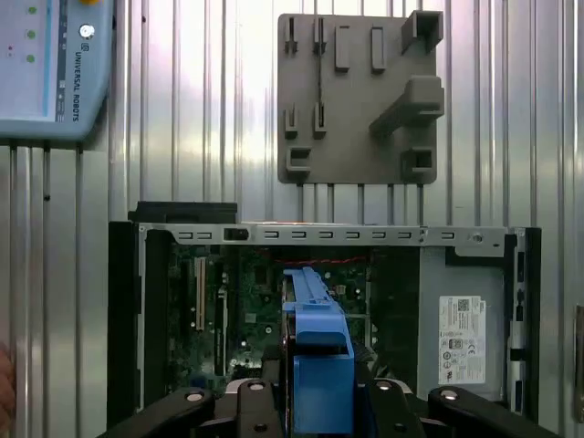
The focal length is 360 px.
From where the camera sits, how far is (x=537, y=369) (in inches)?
12.14

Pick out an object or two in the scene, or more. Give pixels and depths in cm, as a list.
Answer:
- blue bracket (315, 333): 12.8 cm

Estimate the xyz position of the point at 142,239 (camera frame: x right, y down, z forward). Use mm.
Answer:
(-118, 13, 291)

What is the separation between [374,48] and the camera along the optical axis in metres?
0.460

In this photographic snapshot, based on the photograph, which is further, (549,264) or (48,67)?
(549,264)

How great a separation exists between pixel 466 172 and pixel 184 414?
0.483 metres

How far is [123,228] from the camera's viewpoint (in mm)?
286

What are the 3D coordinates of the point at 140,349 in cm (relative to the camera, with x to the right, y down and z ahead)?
(-12.1, 10.2, 29.0)

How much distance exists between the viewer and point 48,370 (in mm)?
451

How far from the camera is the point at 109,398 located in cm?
28.4

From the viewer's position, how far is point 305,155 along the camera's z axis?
0.439 m

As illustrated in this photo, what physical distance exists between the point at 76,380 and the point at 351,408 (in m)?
0.460

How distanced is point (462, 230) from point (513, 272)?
0.198ft

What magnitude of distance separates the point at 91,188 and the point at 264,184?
219 mm

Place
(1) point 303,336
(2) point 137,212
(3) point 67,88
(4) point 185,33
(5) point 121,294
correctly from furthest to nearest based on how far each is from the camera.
(4) point 185,33 > (3) point 67,88 > (2) point 137,212 > (5) point 121,294 > (1) point 303,336

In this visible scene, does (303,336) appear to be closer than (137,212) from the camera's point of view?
Yes

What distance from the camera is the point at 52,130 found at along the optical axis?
1.373ft

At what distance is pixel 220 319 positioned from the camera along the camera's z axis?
384mm
